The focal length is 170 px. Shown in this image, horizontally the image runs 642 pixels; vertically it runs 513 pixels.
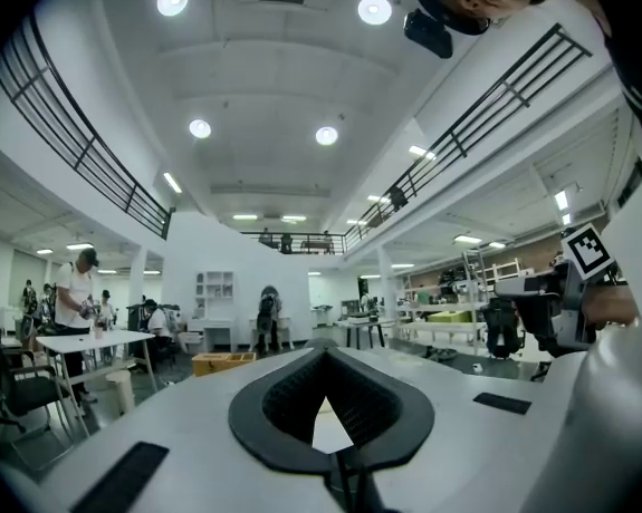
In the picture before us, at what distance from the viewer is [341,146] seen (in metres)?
5.320

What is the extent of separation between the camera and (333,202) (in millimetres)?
7823

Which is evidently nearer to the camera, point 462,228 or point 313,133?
point 462,228

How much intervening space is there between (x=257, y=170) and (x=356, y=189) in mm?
3898

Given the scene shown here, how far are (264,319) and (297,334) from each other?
3.983 ft

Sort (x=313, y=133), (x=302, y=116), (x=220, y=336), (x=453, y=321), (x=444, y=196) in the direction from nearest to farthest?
(x=444, y=196) < (x=453, y=321) < (x=220, y=336) < (x=302, y=116) < (x=313, y=133)

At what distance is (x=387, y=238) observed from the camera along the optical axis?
3931 millimetres

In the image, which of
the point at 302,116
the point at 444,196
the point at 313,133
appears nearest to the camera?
the point at 444,196

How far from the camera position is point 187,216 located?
4.019m

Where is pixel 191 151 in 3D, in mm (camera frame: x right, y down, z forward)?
(-4381, -3639, 4417)

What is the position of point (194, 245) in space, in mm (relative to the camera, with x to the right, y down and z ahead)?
(-3317, -310, 3856)

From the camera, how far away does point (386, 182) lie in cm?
634.2

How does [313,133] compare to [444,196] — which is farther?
[313,133]

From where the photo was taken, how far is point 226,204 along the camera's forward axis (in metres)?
7.618

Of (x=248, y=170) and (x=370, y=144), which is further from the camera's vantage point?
(x=248, y=170)

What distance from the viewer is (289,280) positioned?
439.4 cm

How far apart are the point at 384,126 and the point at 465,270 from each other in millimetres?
4050

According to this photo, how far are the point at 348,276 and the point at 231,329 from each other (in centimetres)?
549.1

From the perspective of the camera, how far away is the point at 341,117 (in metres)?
4.112

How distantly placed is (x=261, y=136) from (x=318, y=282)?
5.875 m

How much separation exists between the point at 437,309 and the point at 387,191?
310.1 cm

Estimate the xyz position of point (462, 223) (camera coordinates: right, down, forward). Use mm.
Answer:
(3218, -786, 3151)

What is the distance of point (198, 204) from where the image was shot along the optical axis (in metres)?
5.615
